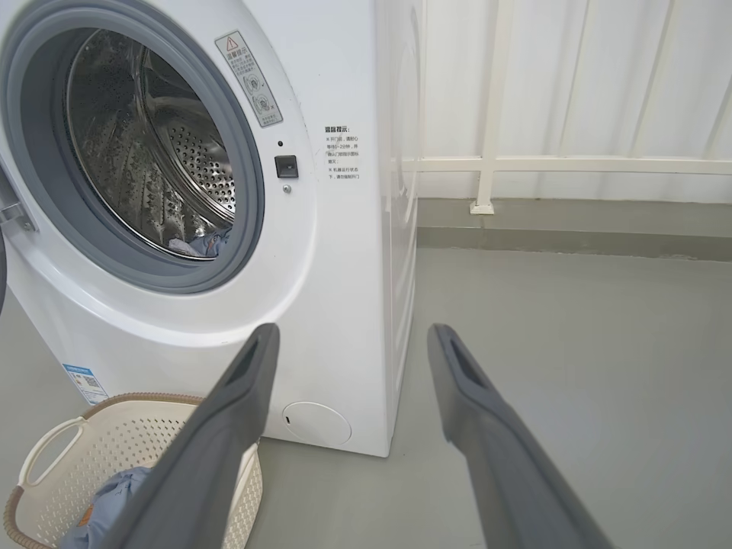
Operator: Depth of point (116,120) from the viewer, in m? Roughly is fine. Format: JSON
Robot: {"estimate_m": 0.62}
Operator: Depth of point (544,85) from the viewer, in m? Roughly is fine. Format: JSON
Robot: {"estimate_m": 0.94}
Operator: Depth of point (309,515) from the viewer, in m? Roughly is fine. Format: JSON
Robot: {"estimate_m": 0.50}
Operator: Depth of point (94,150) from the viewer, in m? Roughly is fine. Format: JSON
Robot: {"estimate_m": 0.53}
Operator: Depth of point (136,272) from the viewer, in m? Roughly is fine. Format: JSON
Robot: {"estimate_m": 0.47}
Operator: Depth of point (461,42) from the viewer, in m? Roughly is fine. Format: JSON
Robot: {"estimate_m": 0.91}
